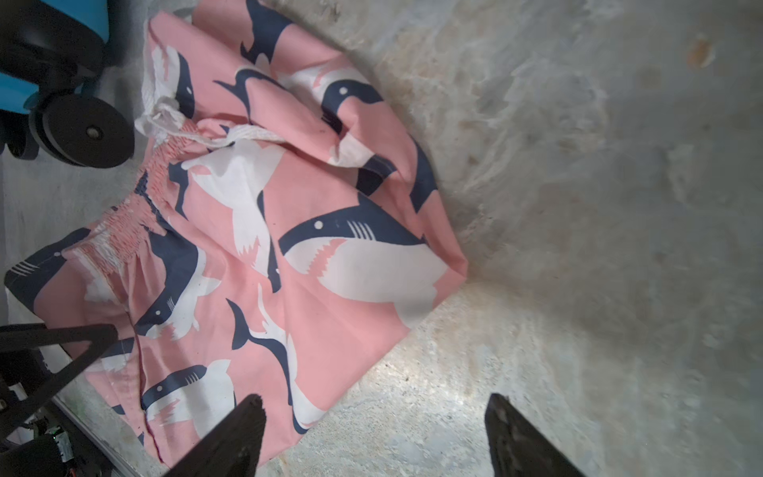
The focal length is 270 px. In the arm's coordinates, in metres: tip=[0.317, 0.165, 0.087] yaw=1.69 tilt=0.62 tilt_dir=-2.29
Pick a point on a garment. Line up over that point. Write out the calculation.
Garment: at (271, 318)
Where the gripper would land: (417, 342)
Offset right in the picture ≈ -0.105 m
Offset up in the picture ≈ 0.005 m
Picture right, in the arm's axes = (cos(yaw), sin(yaw)) = (cos(1.69), sin(1.69)) = (-0.119, 0.993)
Picture up, in the arm's axes = (-sin(yaw), cos(yaw)) = (-0.993, -0.119)
Move = offset right × picture right + offset up × picture up = -0.105 × (-0.119, 0.993) + 0.005 × (-0.993, -0.119) = (0.008, -0.105) m
New position = tip + move = (0.317, 0.165) + (0.008, -0.105) = (0.325, 0.060) m
Distance to move = √(0.008² + (-0.105)²) = 0.105 m
Lined up to begin with (within 0.02 m)? 0.105 ≥ 0.02, so no
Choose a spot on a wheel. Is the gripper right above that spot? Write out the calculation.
Wheel: at (88, 131)
Where the gripper would land: (417, 342)
Offset right in the picture ≈ -0.288 m
Offset up in the picture ≈ 0.152 m
Picture right, in the arm's axes = (cos(yaw), sin(yaw)) = (cos(1.69), sin(1.69)) = (-0.119, 0.993)
Picture up, in the arm's axes = (-sin(yaw), cos(yaw)) = (-0.993, -0.119)
Move = offset right × picture right + offset up × picture up = -0.288 × (-0.119, 0.993) + 0.152 × (-0.993, -0.119) = (-0.117, -0.304) m
New position = tip + move = (0.317, 0.165) + (-0.117, -0.304) = (0.200, -0.139) m
Distance to move = √((-0.117)² + (-0.304)²) = 0.326 m
Lined up (within 0.02 m)? 0.326 ≥ 0.02, so no
